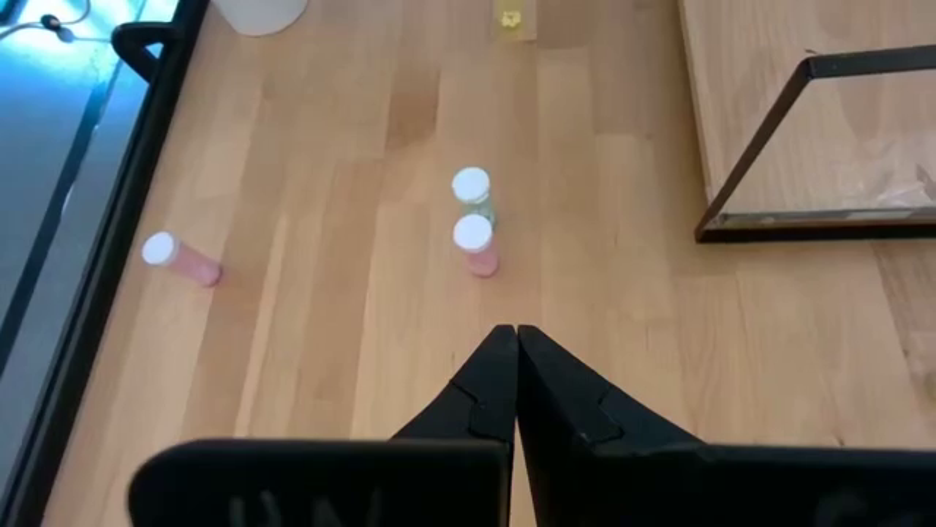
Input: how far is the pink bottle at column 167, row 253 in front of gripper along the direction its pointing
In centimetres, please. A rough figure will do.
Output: 24
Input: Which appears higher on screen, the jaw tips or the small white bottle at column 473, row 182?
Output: the small white bottle at column 473, row 182
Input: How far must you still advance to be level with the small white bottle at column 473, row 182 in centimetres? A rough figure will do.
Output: 24
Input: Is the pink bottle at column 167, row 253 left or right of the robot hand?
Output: left
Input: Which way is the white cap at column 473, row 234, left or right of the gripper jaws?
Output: left
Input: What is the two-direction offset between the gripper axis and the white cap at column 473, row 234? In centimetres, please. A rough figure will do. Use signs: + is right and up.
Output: -1, -3
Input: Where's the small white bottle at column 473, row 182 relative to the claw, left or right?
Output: left
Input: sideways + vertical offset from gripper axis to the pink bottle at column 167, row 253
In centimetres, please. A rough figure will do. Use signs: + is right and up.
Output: -24, -6
